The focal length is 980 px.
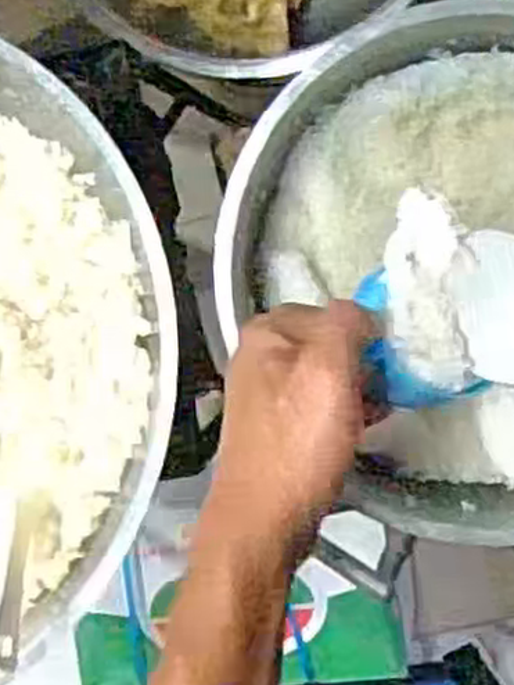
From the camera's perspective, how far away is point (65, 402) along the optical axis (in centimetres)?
67.9

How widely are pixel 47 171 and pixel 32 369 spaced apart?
0.463 feet

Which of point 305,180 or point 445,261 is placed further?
point 305,180

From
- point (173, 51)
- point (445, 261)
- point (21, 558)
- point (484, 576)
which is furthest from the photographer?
point (484, 576)

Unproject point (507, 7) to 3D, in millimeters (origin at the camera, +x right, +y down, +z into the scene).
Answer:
(150, -199, 560)

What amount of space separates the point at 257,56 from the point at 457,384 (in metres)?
0.565

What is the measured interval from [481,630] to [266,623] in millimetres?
1033

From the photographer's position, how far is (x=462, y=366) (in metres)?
0.458

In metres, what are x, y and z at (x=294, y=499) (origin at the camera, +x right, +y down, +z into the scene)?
(0.015, 0.061, 0.392)

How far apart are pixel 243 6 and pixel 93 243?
346 mm

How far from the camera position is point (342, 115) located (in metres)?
0.654

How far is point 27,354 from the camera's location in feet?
2.224

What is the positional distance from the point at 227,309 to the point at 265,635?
0.799ft

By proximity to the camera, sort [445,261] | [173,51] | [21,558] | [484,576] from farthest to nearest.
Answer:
[484,576]
[173,51]
[21,558]
[445,261]

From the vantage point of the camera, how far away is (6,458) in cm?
68.3

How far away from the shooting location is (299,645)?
1237 millimetres

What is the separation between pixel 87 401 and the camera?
2.217 feet

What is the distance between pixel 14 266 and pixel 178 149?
368 mm

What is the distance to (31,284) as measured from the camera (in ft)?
2.235

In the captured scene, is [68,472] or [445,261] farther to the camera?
[68,472]

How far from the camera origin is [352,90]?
64.5cm

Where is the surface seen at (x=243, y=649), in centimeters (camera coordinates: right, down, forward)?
(-0.5, 11.1, 37.4)
